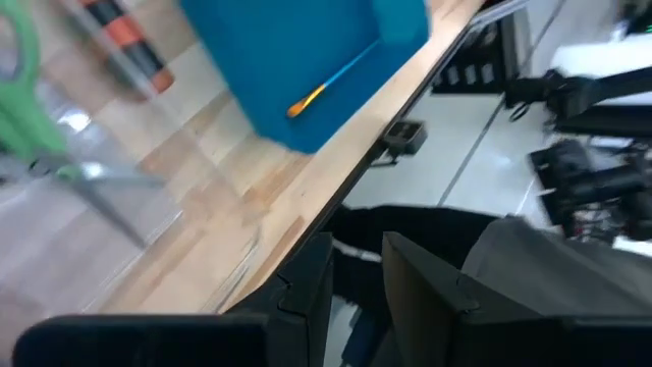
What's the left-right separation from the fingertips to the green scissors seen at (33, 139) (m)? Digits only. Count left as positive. 0.187
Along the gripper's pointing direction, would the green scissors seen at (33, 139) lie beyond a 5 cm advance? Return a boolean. True
